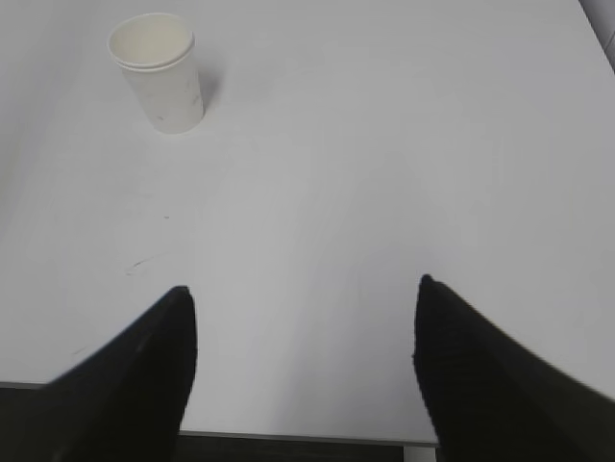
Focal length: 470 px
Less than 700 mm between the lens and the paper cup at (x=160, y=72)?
yes
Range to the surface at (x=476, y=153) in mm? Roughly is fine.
437
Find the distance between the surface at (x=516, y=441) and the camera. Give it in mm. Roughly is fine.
69
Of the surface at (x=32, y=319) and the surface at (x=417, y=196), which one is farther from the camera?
surface at (x=417, y=196)
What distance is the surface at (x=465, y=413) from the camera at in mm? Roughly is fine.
90
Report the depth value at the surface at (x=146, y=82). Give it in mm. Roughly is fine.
400
